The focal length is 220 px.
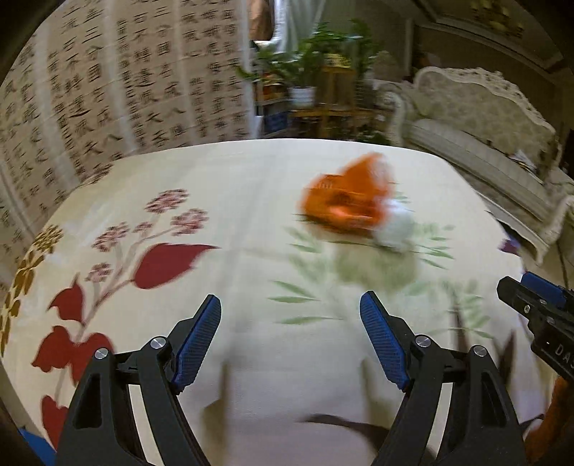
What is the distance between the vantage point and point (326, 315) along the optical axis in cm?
14.2

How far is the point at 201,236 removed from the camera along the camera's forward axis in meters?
0.199

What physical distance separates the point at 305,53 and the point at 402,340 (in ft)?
4.490

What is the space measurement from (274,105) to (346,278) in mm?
1475

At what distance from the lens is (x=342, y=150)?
334 millimetres

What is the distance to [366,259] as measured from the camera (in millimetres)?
174

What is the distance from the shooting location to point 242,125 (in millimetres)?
1019

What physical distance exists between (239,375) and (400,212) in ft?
0.550

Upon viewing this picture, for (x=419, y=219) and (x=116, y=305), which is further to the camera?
(x=419, y=219)

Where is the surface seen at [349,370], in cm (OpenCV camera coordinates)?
(3.6, 7.9, 11.4)

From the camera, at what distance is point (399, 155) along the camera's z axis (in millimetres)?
330

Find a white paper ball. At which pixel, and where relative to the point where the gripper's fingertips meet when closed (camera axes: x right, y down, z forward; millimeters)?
(395, 226), offset (85, -46, 33)

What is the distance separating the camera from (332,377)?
0.365ft

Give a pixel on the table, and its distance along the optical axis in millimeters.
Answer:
(251, 172), 283 millimeters

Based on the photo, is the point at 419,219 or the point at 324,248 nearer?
the point at 324,248

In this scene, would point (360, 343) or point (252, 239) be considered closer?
point (360, 343)

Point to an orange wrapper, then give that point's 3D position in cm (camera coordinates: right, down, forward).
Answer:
(346, 195), at (4.6, -3.6, 17.2)

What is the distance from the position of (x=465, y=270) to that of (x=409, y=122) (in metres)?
1.598

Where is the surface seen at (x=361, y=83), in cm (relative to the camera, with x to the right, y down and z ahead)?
(44.7, -98.0, 106.1)

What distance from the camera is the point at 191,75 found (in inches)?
26.95
